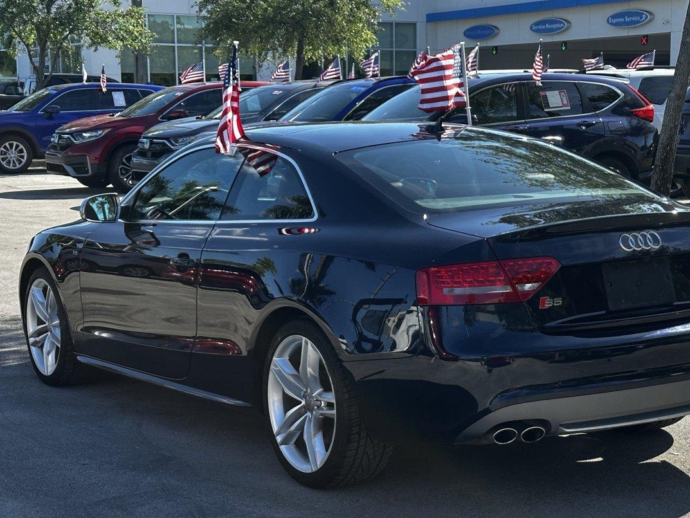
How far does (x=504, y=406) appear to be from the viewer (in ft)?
15.6

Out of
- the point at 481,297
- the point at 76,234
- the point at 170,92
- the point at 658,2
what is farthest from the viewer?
the point at 658,2

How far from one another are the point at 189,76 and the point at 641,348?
22437 millimetres

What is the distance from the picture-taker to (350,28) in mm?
37317

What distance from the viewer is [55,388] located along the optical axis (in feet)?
24.7

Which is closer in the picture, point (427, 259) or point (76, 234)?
point (427, 259)

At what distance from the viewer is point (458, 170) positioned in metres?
5.78

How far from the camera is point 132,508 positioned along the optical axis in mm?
5238

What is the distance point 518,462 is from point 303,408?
1.04 metres

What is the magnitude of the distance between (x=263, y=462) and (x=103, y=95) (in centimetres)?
1958

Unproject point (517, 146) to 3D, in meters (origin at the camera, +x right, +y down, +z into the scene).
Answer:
(0.86, -0.56, 6.31)

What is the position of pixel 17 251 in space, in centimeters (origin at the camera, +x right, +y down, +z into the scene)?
(-340, -8, 1337)

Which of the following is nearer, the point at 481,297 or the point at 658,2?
the point at 481,297

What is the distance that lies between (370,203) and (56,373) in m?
2.90

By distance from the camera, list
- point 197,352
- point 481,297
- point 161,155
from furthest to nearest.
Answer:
point 161,155 > point 197,352 > point 481,297

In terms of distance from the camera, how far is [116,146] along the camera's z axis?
20.5 m

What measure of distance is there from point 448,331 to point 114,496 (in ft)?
5.54

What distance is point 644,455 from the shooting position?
581 centimetres

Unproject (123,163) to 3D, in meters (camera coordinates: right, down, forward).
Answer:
(-3.53, -1.52, 20.46)

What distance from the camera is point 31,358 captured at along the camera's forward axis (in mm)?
7799

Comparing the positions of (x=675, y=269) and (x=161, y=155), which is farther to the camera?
(x=161, y=155)

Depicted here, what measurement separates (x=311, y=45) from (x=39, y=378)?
100 feet

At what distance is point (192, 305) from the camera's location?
6.08 meters
